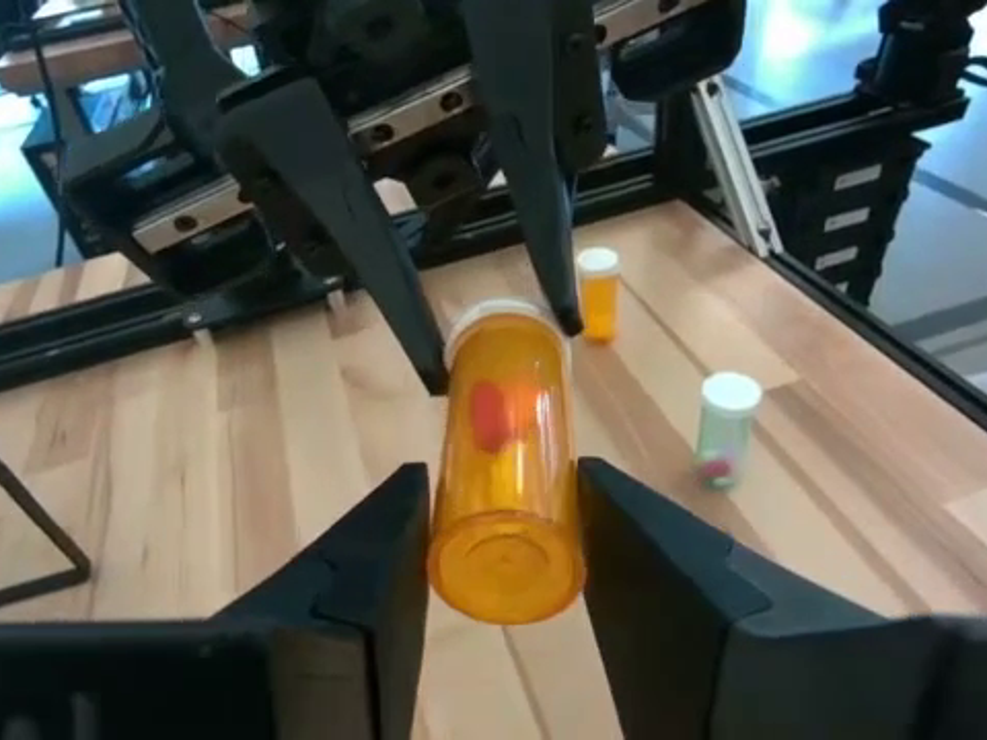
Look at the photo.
Question: Using only one horizontal arrow key, which one, left or right, walks a crosshair from the orange bottle at pixel [504, 541] onto the white cap at pixel [733, 391]?
Answer: right

Question: Suppose the orange bottle at pixel [504, 541] is dragged straight away from the white cap at pixel [733, 391]. Which way does it move in the camera's view, right or left?
Answer: left

Question: If the items were listed from top to bottom as they appear in the image, would the white cap at pixel [733, 391] come after the orange bottle at pixel [504, 541]?
Answer: no

Question: In a depth map coloured red for near and blue for far, would the white cap at pixel [733, 391] be bluer than the orange bottle at pixel [504, 541]?
Answer: yes

